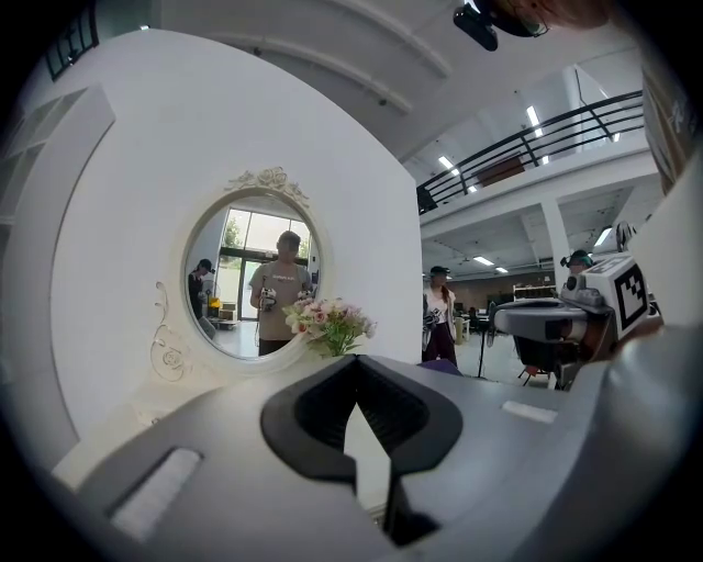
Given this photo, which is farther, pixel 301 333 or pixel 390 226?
pixel 390 226

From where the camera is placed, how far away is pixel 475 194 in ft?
6.28

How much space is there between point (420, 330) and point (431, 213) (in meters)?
2.44

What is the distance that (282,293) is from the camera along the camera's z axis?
528mm

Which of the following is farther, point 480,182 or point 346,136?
point 480,182

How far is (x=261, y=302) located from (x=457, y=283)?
5831 millimetres

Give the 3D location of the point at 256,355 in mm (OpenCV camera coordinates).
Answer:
(-311, 247, 461)

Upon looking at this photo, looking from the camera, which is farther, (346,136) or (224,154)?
(346,136)

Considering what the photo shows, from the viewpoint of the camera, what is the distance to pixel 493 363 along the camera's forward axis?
7.772 feet

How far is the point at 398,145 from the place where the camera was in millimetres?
3316

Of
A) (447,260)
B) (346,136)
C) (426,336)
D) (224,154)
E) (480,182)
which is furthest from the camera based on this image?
(447,260)

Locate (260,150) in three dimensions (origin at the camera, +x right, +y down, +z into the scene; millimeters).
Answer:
(-349, -482, 487)

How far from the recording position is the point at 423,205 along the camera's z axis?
3010mm

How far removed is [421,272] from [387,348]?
474 millimetres

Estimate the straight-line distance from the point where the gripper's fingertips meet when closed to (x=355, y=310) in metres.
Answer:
0.38

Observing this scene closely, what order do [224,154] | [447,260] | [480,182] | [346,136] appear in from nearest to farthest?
[224,154]
[346,136]
[480,182]
[447,260]

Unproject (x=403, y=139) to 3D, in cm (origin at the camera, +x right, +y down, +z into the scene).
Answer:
(117.1, -324.7, 313.6)

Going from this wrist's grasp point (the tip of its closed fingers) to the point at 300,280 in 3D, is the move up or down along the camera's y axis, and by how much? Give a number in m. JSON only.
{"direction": "up", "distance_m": 0.046}

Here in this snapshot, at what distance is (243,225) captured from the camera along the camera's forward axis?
481mm

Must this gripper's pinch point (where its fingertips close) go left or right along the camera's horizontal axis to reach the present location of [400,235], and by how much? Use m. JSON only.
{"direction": "right", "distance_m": 0.240}

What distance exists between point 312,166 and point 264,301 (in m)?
0.56

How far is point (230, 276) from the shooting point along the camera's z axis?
452 millimetres

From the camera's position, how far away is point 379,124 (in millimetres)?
2896

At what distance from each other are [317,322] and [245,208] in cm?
45.6

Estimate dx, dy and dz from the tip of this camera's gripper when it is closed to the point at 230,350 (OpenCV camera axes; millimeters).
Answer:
(-390, 171, 312)

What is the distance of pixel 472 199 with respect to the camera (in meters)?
1.95

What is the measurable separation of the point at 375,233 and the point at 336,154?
1.374ft
